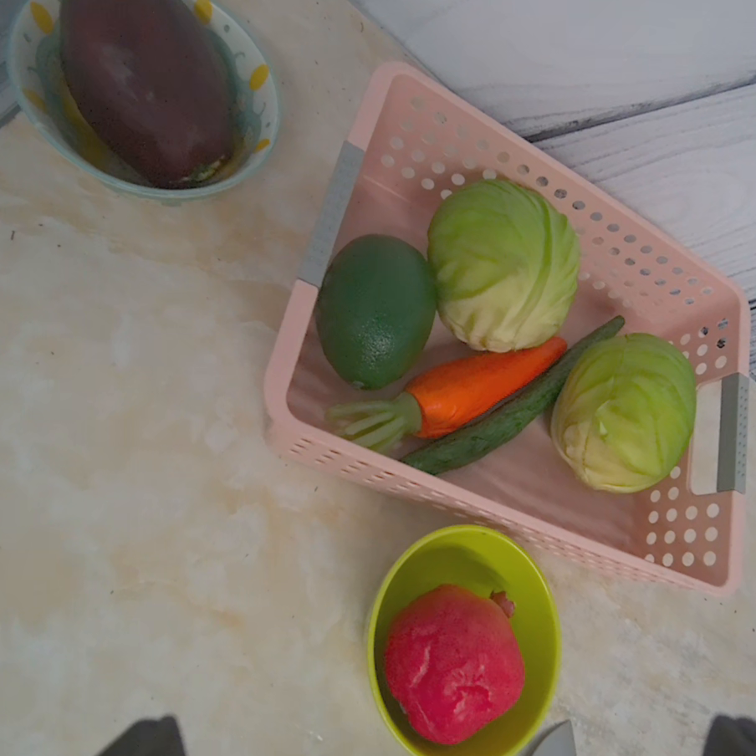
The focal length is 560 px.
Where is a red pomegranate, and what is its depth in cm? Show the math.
Pixel: (455, 666)
Edges: (395, 697), (510, 625)
Apparent size = √((510 − 395)² + (697 − 625)²) = 136 px
Real size ≈ 6.2 cm
Distance = focal length × real size ÷ apparent size = 560 × 6.2 ÷ 136 = 25.5 cm
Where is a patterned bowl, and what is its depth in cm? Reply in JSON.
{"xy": [37, 36], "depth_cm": 26.1}
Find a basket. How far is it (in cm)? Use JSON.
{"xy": [421, 144], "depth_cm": 34.2}
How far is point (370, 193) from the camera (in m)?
0.371
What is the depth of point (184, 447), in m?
0.292
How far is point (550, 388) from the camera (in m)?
0.374
